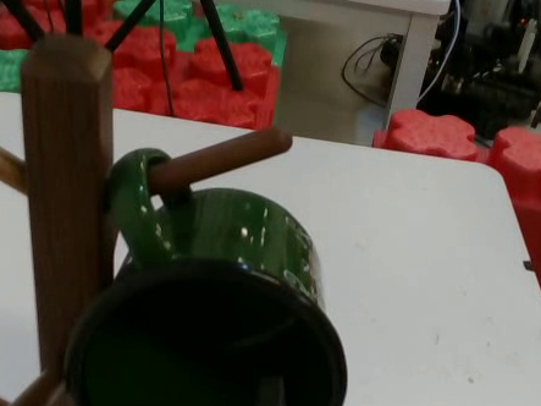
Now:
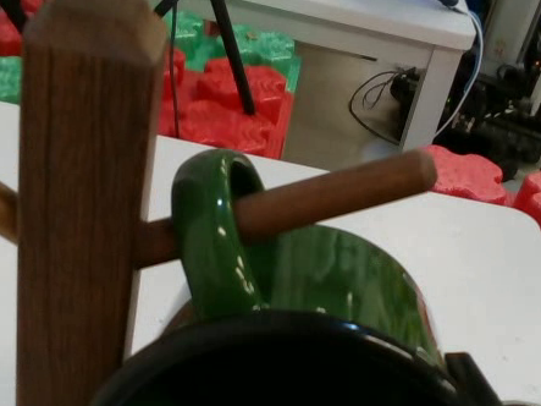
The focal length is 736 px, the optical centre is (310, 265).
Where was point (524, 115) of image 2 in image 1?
[512, 73]
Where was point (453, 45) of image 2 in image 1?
[430, 11]
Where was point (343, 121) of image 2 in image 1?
[337, 89]
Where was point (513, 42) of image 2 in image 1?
[498, 1]
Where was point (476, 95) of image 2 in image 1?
[464, 56]
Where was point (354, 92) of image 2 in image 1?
[346, 60]
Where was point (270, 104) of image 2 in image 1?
[257, 79]
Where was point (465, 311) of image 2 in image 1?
[432, 256]
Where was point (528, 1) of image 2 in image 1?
out of view
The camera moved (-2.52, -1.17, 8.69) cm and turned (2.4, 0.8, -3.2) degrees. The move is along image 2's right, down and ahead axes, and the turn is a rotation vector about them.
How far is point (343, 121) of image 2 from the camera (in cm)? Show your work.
Match in image 1: (337, 89)
Lens distortion: small
Without the rotation = (337, 89) rotated by (-2.4, -0.8, 3.2) degrees = (335, 123)
Parallax in x = 335 − 343 = -8 px, too small to triangulate
Depth ≈ 231.2 cm
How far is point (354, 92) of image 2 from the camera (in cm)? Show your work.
Match in image 1: (346, 60)
Lens distortion: small
Without the rotation = (346, 60) rotated by (-2.4, -0.8, 3.2) degrees = (346, 95)
Parallax in x = 346 − 354 = -8 px, too small to triangulate
Depth ≈ 251.0 cm
